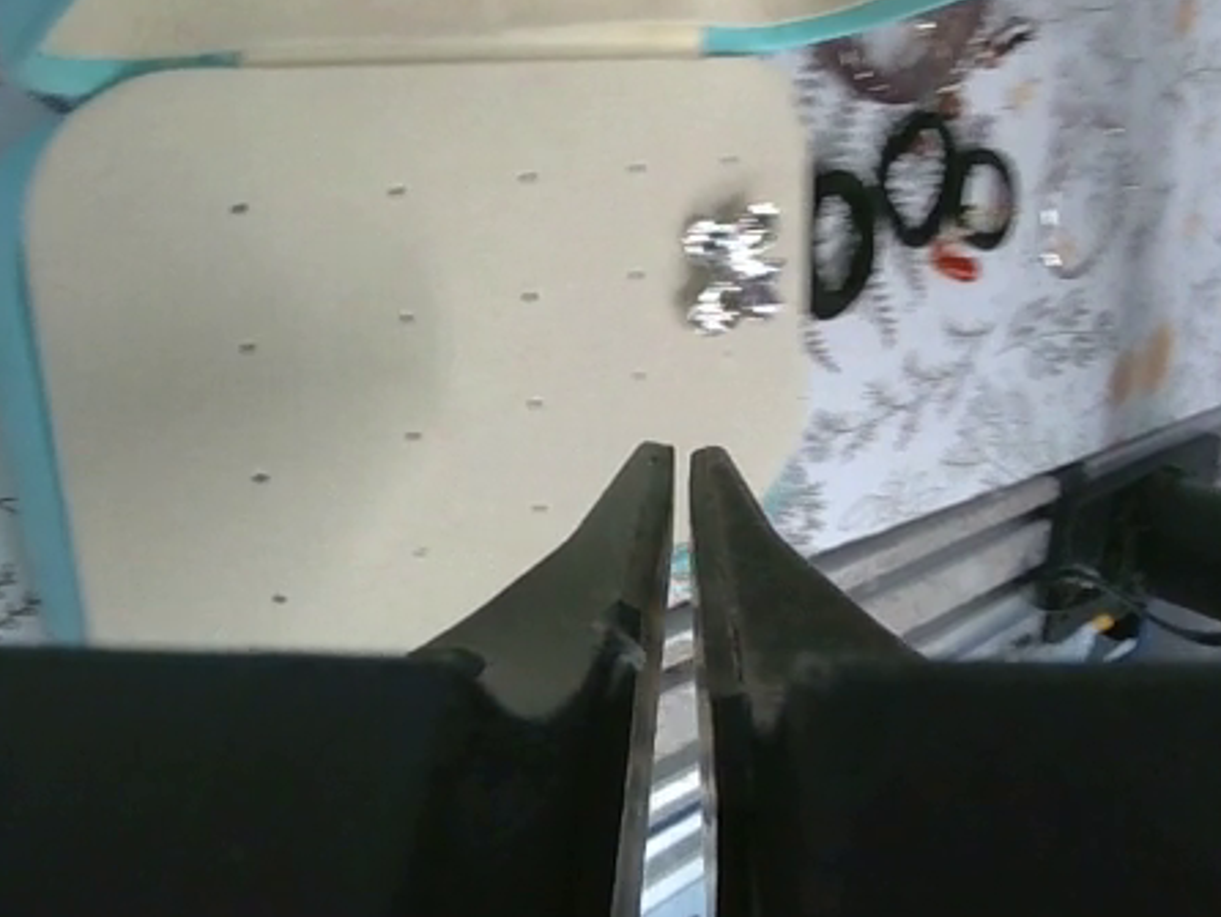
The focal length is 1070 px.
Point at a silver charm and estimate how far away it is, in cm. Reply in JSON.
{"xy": [732, 253], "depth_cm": 22.6}
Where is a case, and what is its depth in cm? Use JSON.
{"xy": [362, 1], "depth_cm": 16.9}
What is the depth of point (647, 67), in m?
0.206
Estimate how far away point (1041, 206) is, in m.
0.404
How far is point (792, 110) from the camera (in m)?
0.233
